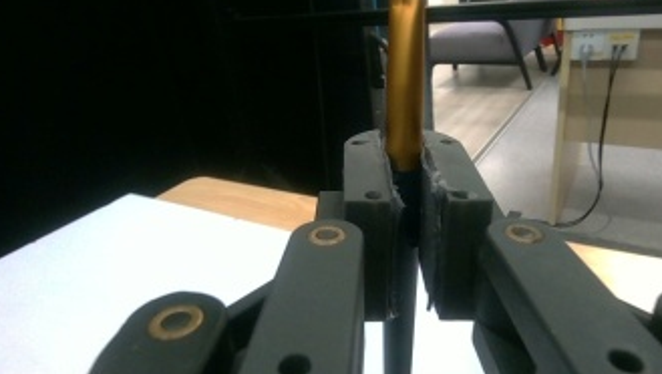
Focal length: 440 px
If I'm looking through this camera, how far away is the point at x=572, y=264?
Close to 6.4 cm.
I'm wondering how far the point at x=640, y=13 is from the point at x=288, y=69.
Around 96.0 cm.
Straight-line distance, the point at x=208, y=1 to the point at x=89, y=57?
approx 36.7 cm
